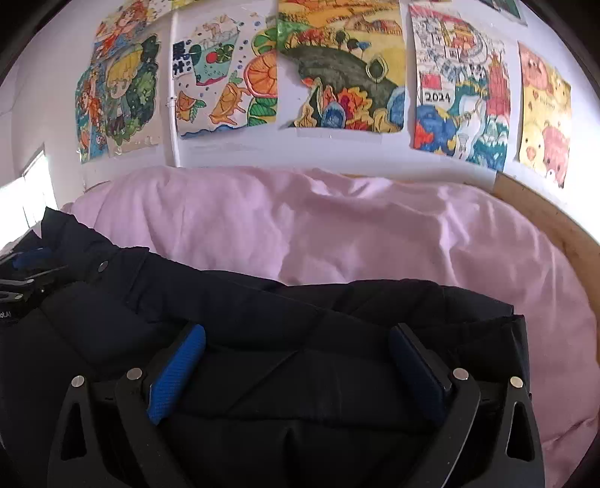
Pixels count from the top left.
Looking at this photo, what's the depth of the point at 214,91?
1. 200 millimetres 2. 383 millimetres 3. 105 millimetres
2. 383 millimetres
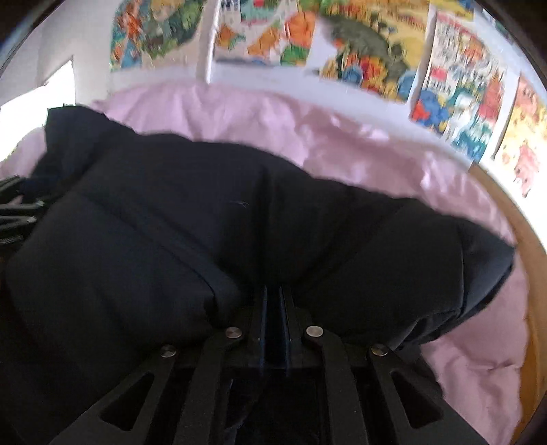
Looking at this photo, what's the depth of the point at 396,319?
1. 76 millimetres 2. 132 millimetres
1. 76 millimetres
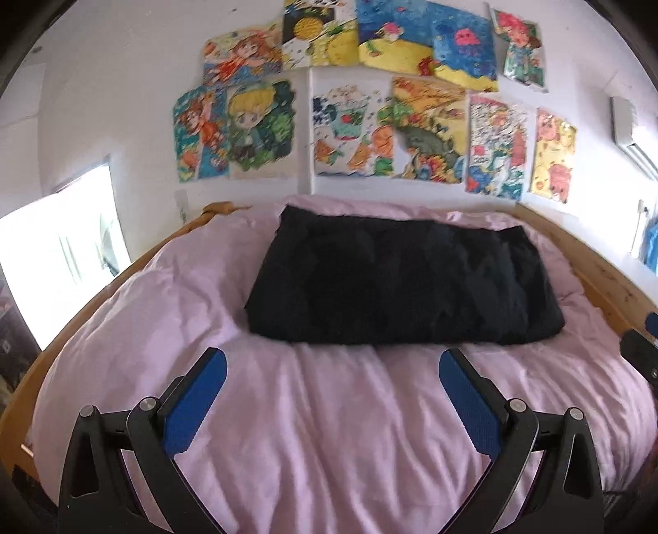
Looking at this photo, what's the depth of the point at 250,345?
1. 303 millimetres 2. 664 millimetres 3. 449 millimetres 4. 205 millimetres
1. 303 millimetres
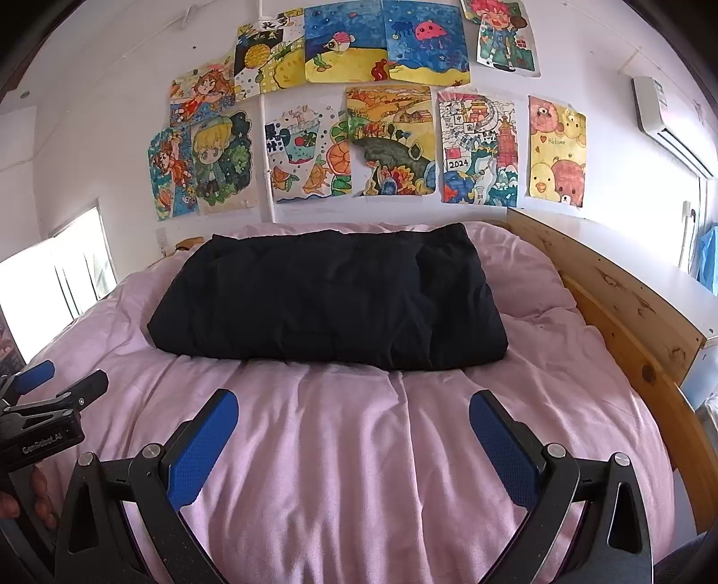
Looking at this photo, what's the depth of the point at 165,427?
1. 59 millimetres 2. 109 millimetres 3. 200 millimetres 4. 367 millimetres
3. 200 millimetres
